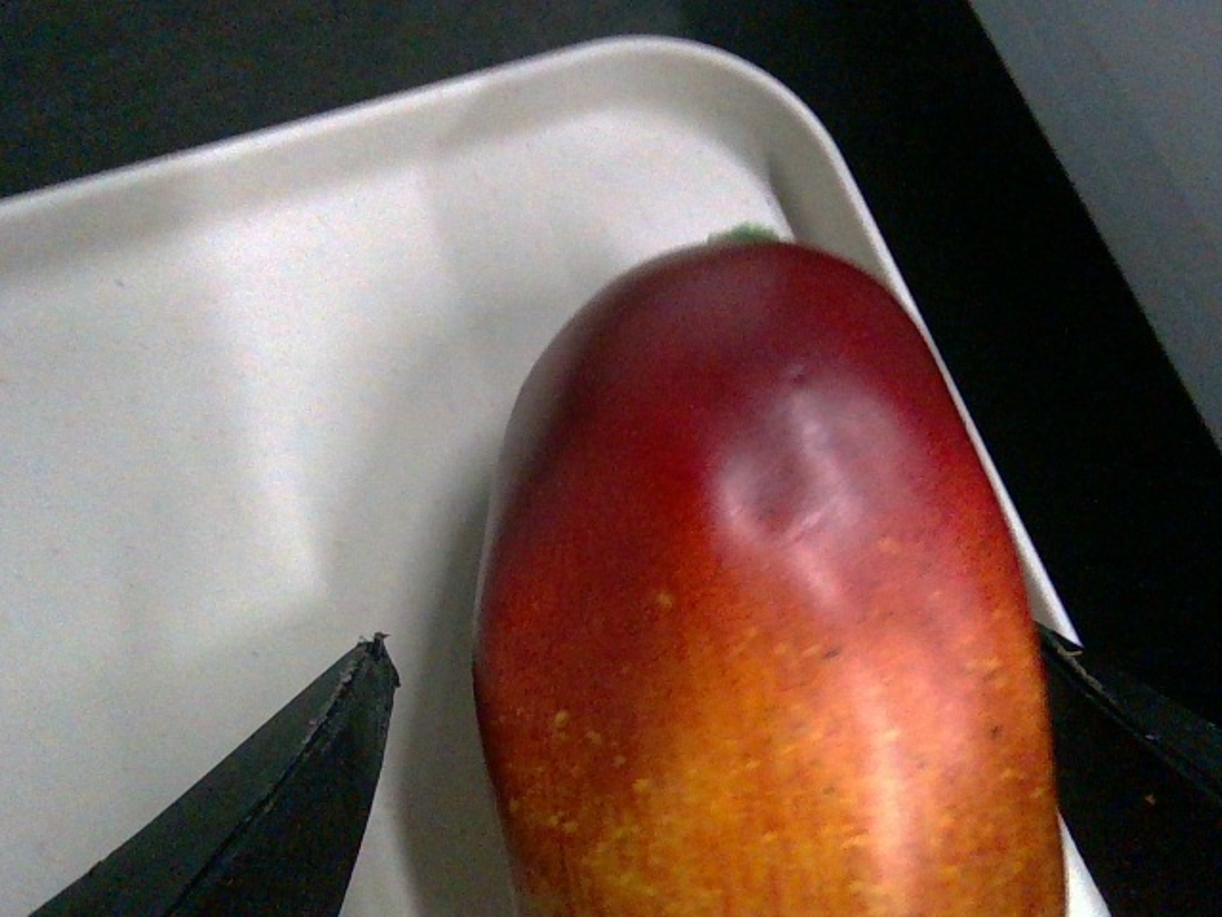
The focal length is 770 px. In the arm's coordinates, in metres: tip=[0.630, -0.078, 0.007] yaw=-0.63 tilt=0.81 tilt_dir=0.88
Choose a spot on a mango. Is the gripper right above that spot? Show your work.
Mango: pixel (764, 612)
Where the gripper would land: (694, 648)
Error right in the picture ≈ 0.002 m
Error up in the picture ≈ 0.001 m
Picture right, in the arm's axes = (cos(yaw), sin(yaw)) = (cos(-0.63), sin(-0.63)) = (0.808, -0.589)
Picture up, in the arm's axes = (-sin(yaw), cos(yaw)) = (0.589, 0.808)
Move = error right × picture right + error up × picture up = 0.002 × (0.808, -0.589) + 0.001 × (0.589, 0.808) = (0.002, 0.000) m
New position = tip + move = (0.630, -0.078) + (0.002, 0.000) = (0.632, -0.078) m
Distance to move = √(0.002² + 0.000²) = 0.002 m
Lined up (within 0.02 m)? 0.002 < 0.02, so yes
